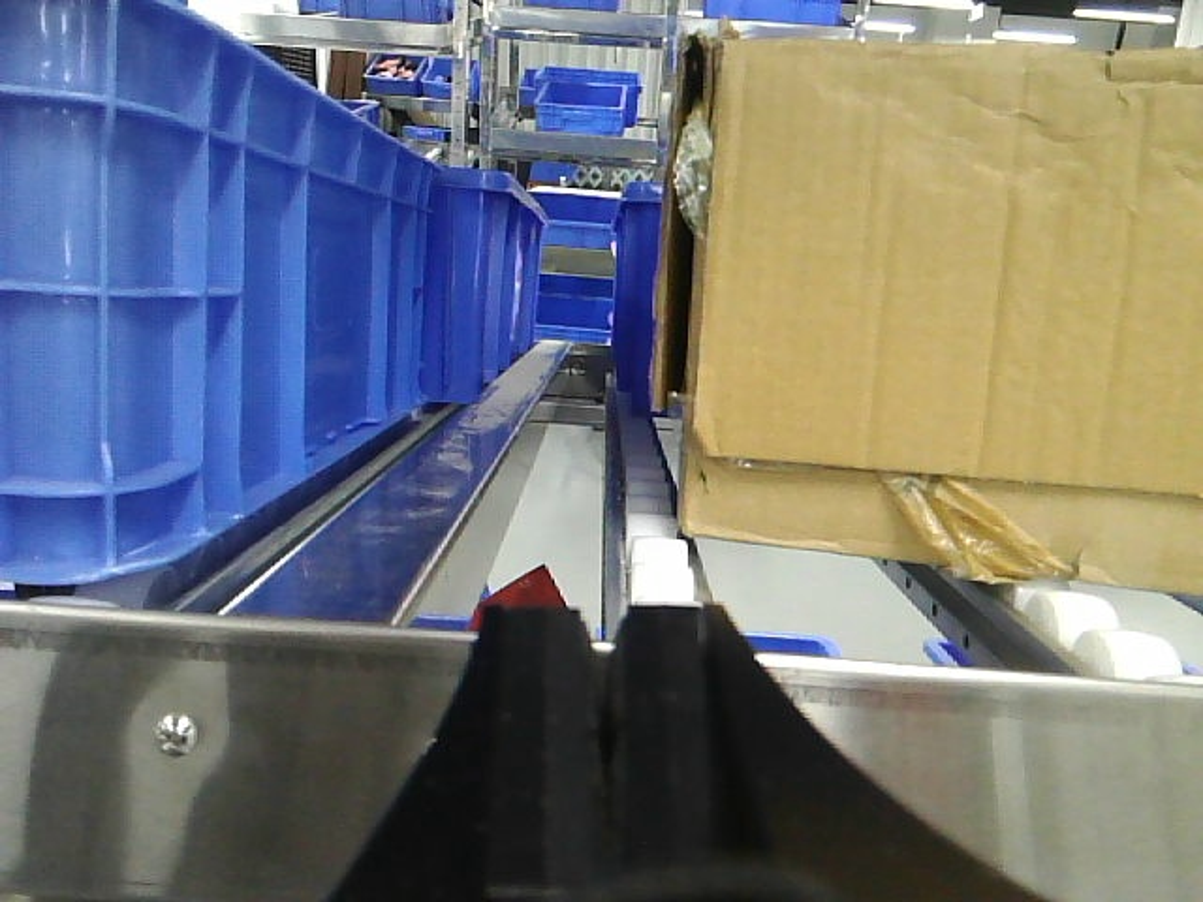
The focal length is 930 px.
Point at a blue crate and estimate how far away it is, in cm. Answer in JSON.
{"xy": [190, 282], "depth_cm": 28.1}
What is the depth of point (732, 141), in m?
0.343
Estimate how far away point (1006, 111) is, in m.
0.331
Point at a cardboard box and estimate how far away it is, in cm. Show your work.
Location: (940, 282)
Endpoints: (926, 560), (938, 45)
Apparent size = √((938 - 926)² + (560 - 45)²) = 515 px
Real size ≈ 18.6 cm
Distance from the camera = focal length × real size / apparent size = 930 × 18.6 / 515 = 33.6 cm
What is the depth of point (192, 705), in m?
0.215
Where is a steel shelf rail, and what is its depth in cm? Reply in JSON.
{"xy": [228, 735], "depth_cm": 21.6}
